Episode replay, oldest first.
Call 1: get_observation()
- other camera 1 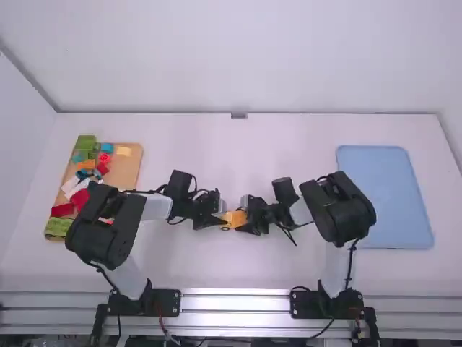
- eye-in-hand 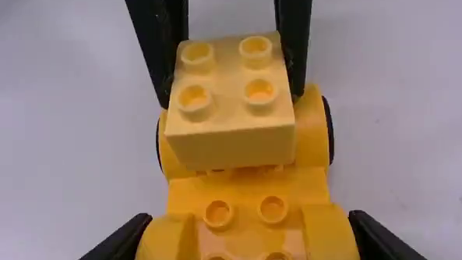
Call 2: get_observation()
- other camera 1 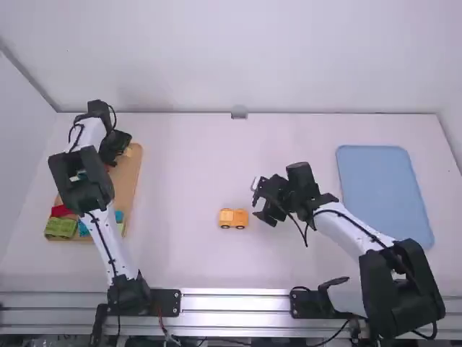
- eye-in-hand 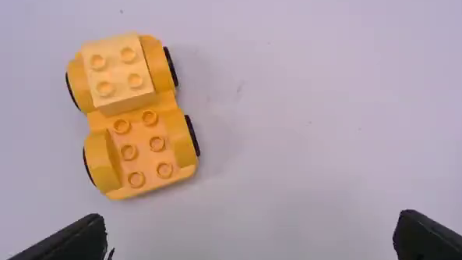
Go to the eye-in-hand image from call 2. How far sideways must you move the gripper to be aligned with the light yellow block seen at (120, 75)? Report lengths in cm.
Left: 7.2 centimeters
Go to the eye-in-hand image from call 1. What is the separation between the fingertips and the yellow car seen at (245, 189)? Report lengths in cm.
1.3 centimeters
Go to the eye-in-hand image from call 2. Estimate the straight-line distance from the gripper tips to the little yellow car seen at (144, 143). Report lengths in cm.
10.2 centimeters
